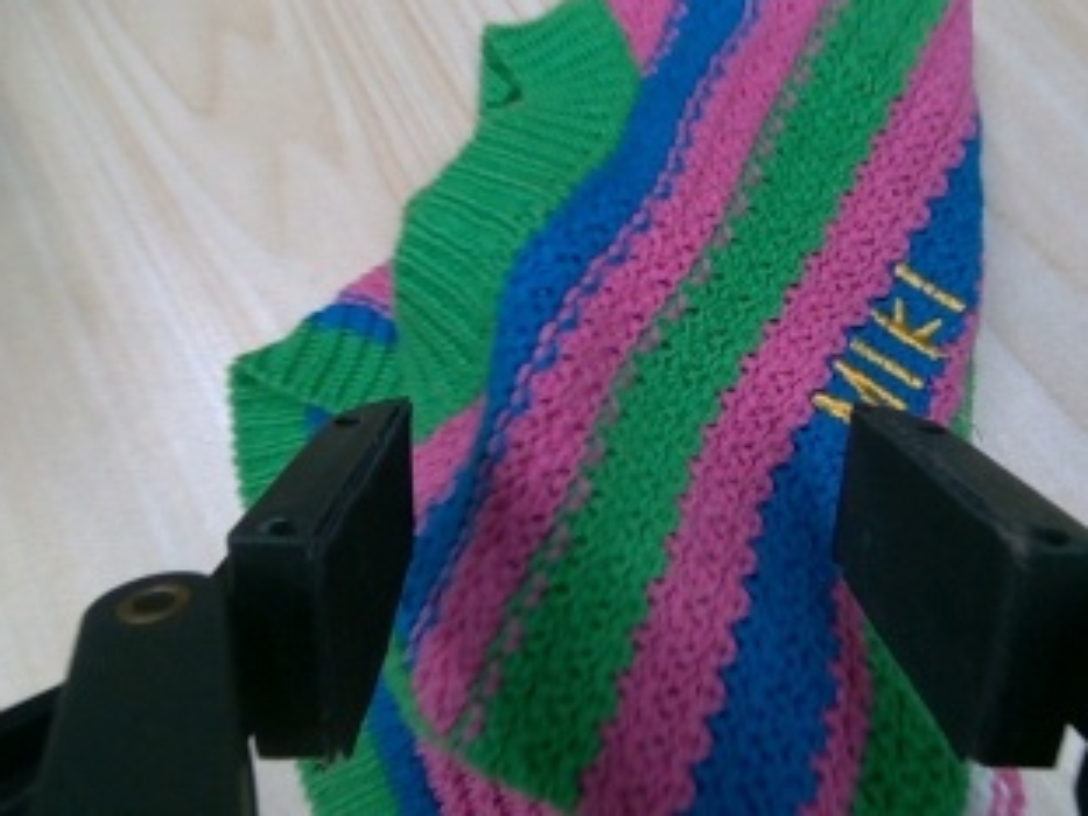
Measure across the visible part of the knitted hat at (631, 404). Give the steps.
True size: about 13.5 cm
Edges: (234, 430), (964, 384)
Apparent size = sqrt((964 - 234)^2 + (430 - 384)^2) = 731 px
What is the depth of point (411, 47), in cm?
17.6
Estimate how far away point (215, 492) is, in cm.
16.2
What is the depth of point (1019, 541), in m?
0.064
